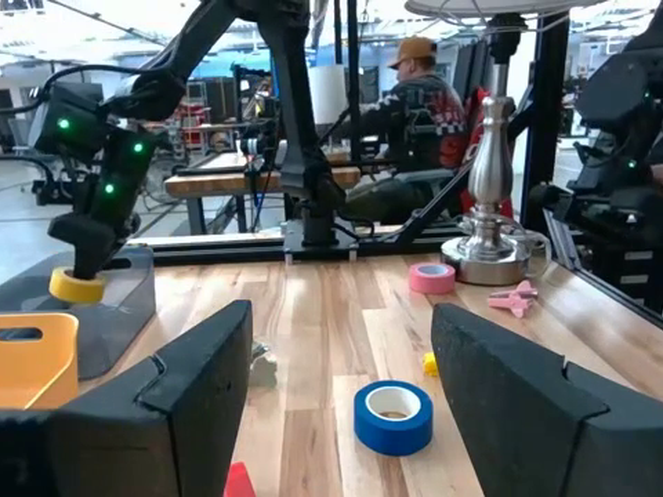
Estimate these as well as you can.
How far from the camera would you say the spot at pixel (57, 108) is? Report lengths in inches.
18.2 in
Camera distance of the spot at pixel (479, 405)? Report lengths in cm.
8.6 cm
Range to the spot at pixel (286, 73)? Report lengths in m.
0.663 m
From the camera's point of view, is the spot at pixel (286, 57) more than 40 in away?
no
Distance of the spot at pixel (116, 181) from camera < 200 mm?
no
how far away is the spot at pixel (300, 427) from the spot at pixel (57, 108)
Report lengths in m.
0.415 m
